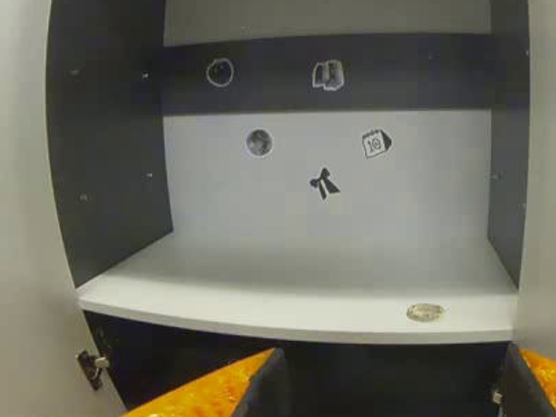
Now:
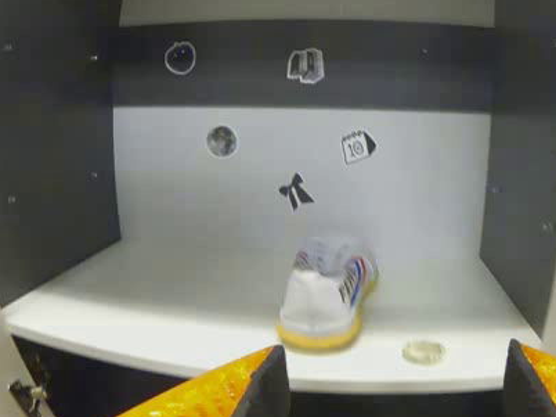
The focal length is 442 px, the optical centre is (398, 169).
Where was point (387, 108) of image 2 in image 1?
[400, 109]
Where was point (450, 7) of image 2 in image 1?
[449, 18]
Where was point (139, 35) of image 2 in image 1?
[181, 53]
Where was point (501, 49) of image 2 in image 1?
[496, 53]
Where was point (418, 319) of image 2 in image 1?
[423, 287]
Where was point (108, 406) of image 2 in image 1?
[161, 373]
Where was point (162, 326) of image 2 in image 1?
[212, 298]
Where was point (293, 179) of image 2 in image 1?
[322, 173]
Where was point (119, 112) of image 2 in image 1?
[168, 121]
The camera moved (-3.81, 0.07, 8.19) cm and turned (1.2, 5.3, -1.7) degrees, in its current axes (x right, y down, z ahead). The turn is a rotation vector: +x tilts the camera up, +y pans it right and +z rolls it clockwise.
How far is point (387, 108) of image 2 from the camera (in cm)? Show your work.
Same point in image 1: (400, 109)
Lens distortion: too large to triangulate
Depth by eye ≈ 54.2 cm
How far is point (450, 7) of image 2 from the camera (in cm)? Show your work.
Same point in image 1: (449, 18)
Lens distortion: too large to triangulate
Depth by eye ≈ 52.6 cm
